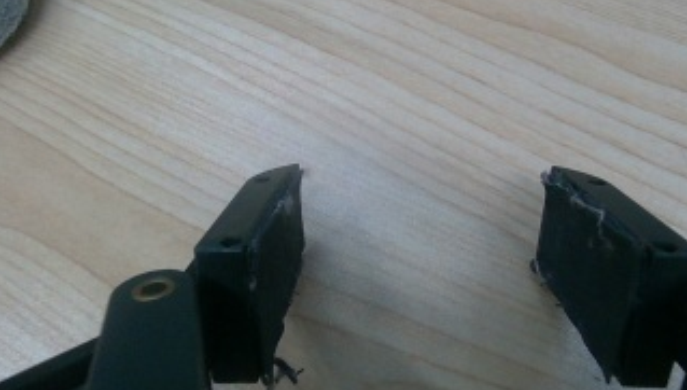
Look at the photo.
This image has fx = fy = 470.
Q1. For this image, is the surface at (354, 26) less than 33 cm away from the camera?
A1. yes

Q2. Find the distance between the surface at (662, 186) and the camera. Use centimetres.
A2. 11.2

Q3. Range to the surface at (576, 52) in centimetres?
A3. 13.4

Q4. Depth estimate for the surface at (645, 108), please. Use centimetres.
A4. 12.3

Q5. From where this photo was taken, how far away is the surface at (33, 162) in centimetres?
A5. 12.7

Q6. how about the surface at (261, 65), is it farther than 22 cm from the camera
A6. no

